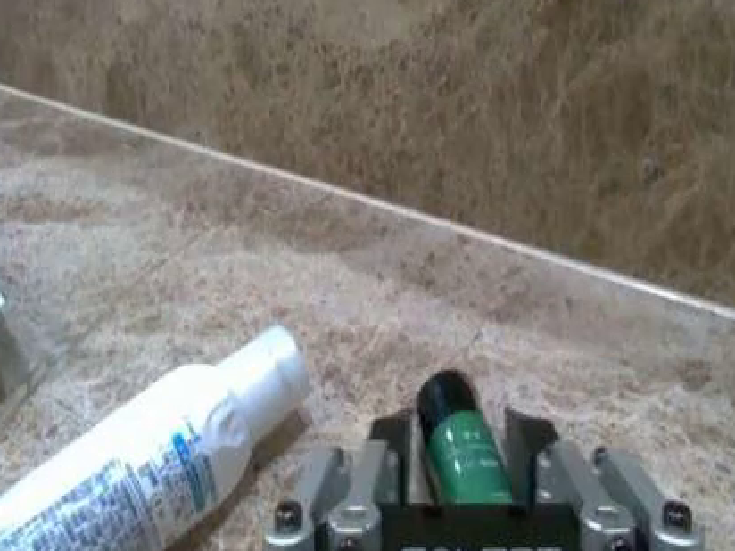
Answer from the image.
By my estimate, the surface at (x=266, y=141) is 377 mm from the camera.
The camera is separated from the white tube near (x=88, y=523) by 187 mm.
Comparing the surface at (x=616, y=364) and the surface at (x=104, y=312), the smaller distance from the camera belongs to the surface at (x=616, y=364).
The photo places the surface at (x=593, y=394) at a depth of 239 mm.
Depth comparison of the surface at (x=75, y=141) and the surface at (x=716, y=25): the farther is the surface at (x=75, y=141).
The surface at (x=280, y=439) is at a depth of 243 mm.
